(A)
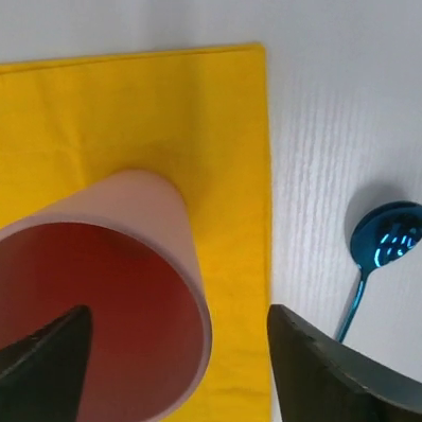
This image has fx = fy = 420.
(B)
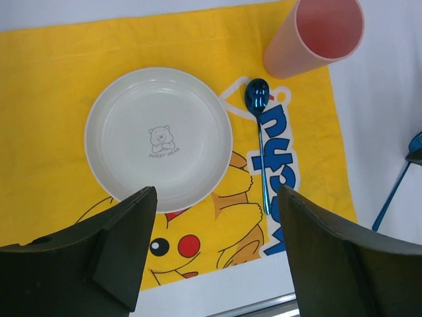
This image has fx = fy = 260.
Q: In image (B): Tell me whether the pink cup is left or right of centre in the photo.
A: right
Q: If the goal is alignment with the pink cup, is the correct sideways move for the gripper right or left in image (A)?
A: left
